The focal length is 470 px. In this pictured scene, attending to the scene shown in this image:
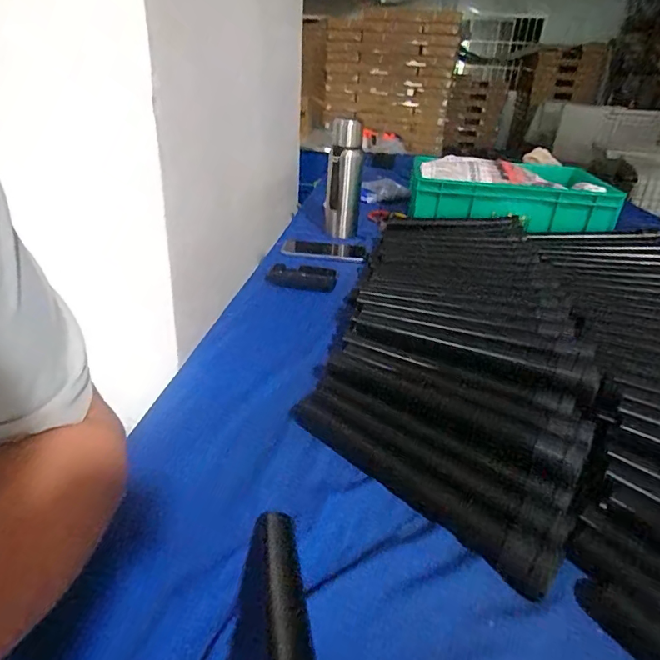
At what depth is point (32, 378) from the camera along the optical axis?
236 mm

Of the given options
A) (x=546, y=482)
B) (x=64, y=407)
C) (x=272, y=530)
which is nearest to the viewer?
(x=64, y=407)

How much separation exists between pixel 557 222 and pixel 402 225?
299 millimetres

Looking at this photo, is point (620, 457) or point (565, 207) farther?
point (565, 207)

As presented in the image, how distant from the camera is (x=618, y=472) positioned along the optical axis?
0.39 metres

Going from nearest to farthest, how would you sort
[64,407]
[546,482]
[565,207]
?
[64,407], [546,482], [565,207]

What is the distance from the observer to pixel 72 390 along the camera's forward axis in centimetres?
26.2

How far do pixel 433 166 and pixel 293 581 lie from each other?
0.88 meters

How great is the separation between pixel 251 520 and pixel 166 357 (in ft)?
2.63

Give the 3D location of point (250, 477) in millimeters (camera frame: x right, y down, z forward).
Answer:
(-69, 125, 409)

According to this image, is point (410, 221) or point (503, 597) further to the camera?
point (410, 221)

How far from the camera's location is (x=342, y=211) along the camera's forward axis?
96.4 centimetres

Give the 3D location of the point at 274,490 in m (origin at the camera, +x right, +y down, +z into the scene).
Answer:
(-0.046, 0.132, 0.397)

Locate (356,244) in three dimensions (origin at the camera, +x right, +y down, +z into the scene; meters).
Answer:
(0.055, -0.181, 0.972)

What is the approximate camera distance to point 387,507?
0.39 metres

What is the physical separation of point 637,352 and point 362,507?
0.35 meters

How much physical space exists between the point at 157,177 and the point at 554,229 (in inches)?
32.33

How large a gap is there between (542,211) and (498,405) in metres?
0.60

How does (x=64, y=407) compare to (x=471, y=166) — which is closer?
(x=64, y=407)

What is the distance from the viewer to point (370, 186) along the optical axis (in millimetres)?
1303

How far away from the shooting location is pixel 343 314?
67.8 centimetres

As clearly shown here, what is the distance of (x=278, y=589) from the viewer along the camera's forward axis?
0.28m

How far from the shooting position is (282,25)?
4.665 feet
